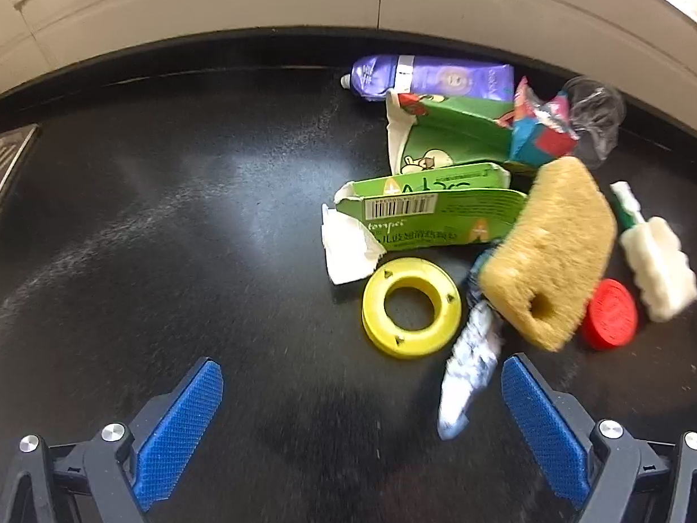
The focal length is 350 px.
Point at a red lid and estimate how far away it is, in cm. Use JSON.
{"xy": [609, 326], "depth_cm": 19.0}
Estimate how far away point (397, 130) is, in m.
0.26
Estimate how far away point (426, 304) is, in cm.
21.2
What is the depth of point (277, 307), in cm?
21.0
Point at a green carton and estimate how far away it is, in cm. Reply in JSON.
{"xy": [462, 204], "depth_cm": 19.6}
